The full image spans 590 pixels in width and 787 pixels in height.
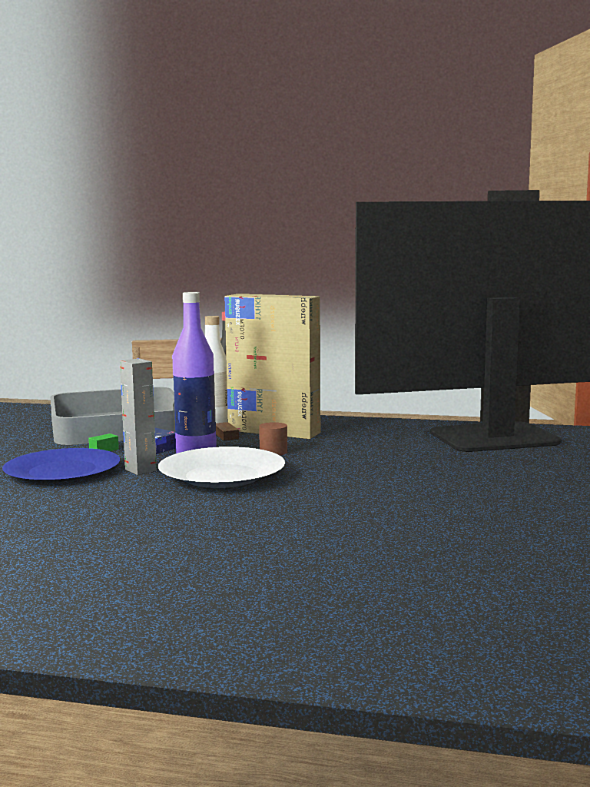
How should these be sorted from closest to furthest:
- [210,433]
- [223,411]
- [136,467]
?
[136,467] → [210,433] → [223,411]

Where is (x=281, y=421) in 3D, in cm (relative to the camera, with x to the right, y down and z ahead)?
(-2.7, 5.7, 173.5)

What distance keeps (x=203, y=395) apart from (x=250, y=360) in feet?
0.629

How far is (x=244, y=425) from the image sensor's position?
5.813 feet

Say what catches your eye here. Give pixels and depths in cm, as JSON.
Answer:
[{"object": "block", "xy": [227, 431], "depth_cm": 170.8}]

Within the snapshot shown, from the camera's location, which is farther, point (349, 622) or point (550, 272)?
point (550, 272)

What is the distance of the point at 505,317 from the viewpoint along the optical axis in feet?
5.355

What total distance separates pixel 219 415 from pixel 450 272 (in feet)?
1.882

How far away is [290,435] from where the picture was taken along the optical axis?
5.682 feet

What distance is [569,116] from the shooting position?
5558 millimetres

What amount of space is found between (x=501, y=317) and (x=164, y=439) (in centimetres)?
68.0

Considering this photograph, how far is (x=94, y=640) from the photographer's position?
90.1cm

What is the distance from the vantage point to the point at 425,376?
1.648 meters

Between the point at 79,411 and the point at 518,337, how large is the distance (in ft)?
3.195

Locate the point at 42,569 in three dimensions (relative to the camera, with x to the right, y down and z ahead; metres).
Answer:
(-0.320, 0.222, 1.087)

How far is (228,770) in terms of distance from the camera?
86.36 inches

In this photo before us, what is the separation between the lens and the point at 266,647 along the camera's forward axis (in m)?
0.882

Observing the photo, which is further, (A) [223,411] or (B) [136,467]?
(A) [223,411]
